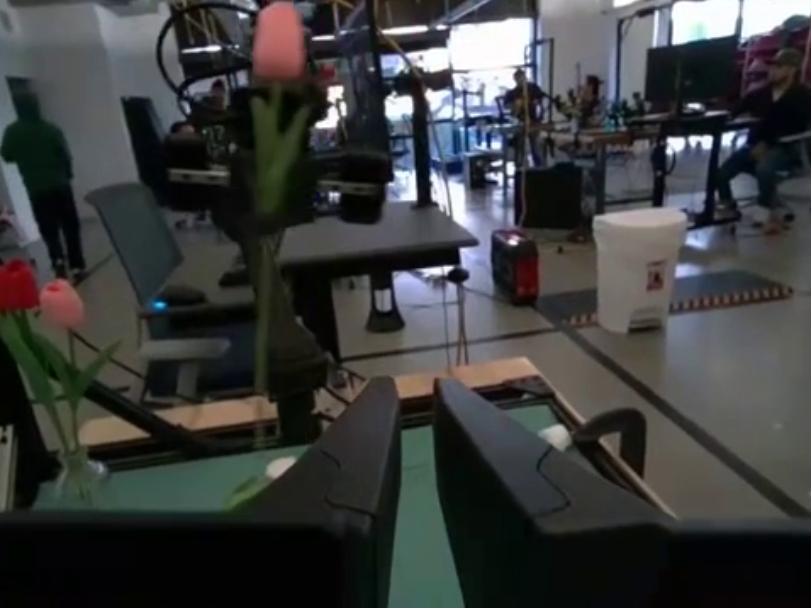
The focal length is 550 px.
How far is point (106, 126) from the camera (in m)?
5.282
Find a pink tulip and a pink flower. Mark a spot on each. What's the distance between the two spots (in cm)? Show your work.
Pink tulip: at (61, 303), depth ≈ 49.4 cm
Pink flower: at (280, 31), depth ≈ 43.2 cm
Gap in the image plane ≈ 29.7 cm
Depth gap = 49.4 - 43.2 = 6.2 cm
Total distance = √(gap in the image plane² + depth gap²) = √(29.7² + 6.2²) = 30.3 cm
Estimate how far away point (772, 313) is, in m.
3.055
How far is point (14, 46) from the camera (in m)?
4.969
